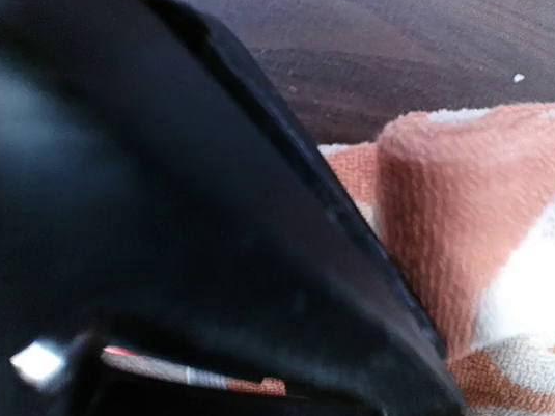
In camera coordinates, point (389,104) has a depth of 10.6 cm.
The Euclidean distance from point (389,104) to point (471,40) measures 3.7 cm.
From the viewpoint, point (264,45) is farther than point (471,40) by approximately 2.7 cm.
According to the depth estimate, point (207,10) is 13.2 cm from the camera.
